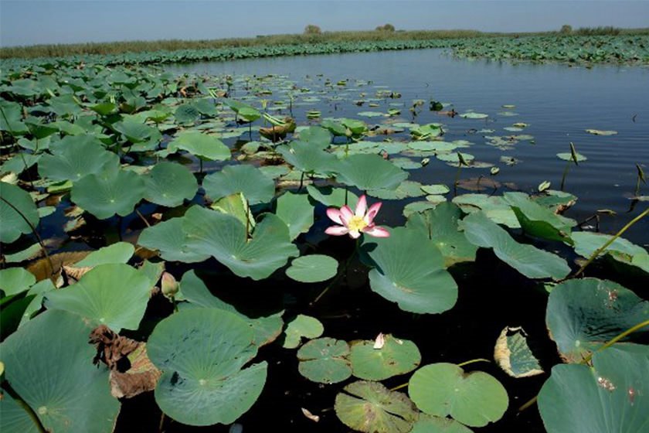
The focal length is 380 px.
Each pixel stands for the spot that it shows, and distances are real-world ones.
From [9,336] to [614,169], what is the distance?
4870 millimetres

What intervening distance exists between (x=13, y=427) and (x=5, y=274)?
3.17ft

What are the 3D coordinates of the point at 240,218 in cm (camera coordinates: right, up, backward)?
(-47, -1, -212)

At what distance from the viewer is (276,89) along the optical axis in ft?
33.7

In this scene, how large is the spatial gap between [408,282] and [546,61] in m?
18.9

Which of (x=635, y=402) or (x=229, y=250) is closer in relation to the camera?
(x=635, y=402)

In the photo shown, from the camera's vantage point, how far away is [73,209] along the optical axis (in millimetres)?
3176

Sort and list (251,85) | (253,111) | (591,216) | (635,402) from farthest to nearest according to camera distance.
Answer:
1. (251,85)
2. (253,111)
3. (591,216)
4. (635,402)

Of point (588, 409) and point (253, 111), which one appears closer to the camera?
point (588, 409)

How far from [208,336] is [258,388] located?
0.84 ft

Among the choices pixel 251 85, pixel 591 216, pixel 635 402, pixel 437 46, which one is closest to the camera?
pixel 635 402

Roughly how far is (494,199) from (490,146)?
218 cm

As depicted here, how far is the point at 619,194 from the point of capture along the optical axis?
3326 mm

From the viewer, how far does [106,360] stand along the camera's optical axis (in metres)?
1.29

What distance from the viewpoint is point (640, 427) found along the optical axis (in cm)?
105

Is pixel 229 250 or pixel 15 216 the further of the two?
pixel 15 216

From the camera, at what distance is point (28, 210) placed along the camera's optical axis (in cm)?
235

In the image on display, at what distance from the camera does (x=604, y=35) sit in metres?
35.1

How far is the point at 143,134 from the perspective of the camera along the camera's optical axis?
390 centimetres

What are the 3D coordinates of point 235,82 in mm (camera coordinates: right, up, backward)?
(-2719, 4084, -11633)

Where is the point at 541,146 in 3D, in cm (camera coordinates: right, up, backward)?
(270, 87, -475)

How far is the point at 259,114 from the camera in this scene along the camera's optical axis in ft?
15.0

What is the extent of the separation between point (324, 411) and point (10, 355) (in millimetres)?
1042
